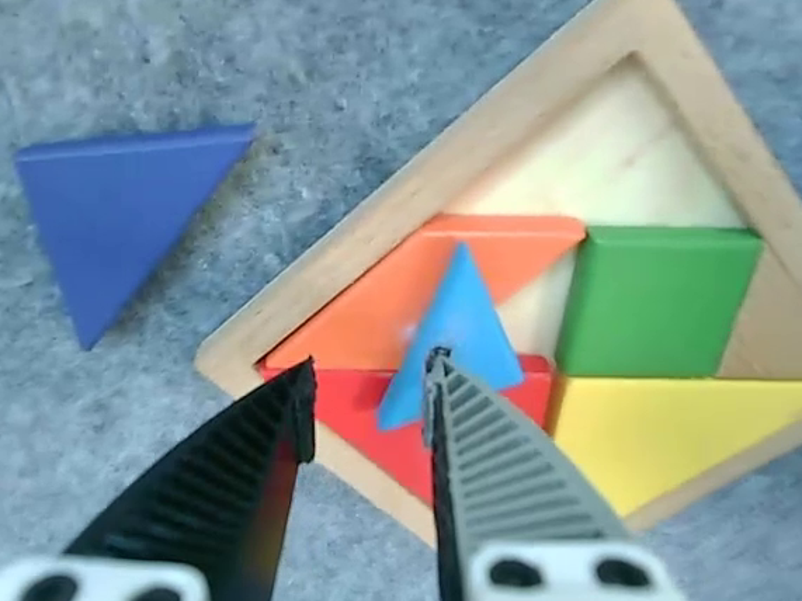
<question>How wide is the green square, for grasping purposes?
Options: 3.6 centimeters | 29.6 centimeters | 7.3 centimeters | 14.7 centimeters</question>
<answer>3.6 centimeters</answer>
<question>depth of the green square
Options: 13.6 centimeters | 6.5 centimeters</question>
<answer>13.6 centimeters</answer>
